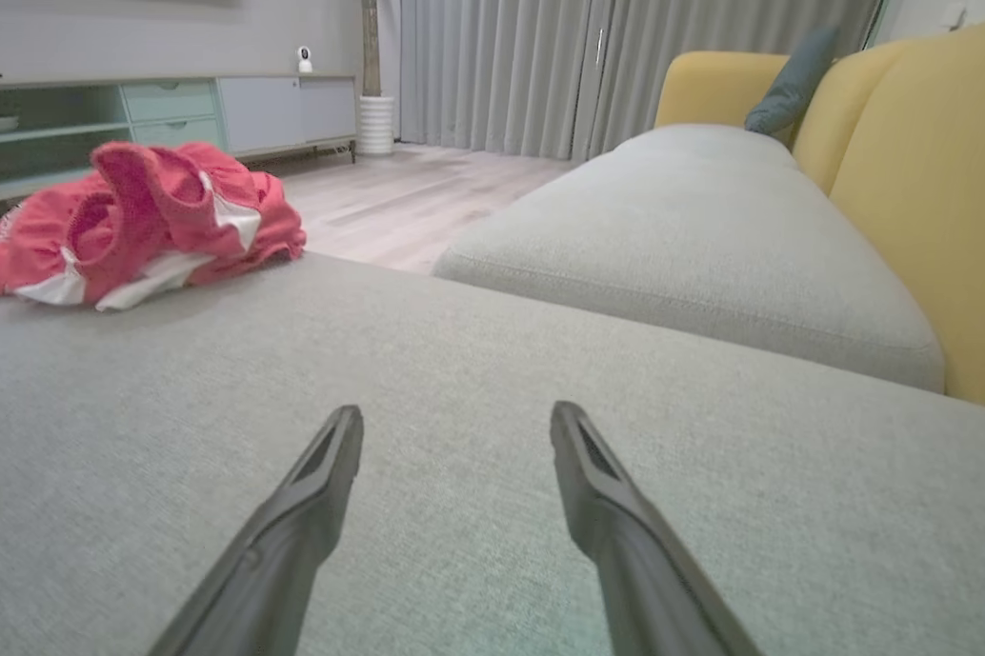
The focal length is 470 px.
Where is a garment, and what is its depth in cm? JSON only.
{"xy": [134, 223], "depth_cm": 31.1}
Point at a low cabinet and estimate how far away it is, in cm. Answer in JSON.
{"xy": [126, 114], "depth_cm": 181.0}
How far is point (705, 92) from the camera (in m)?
2.218
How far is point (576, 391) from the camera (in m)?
0.239
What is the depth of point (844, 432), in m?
0.221
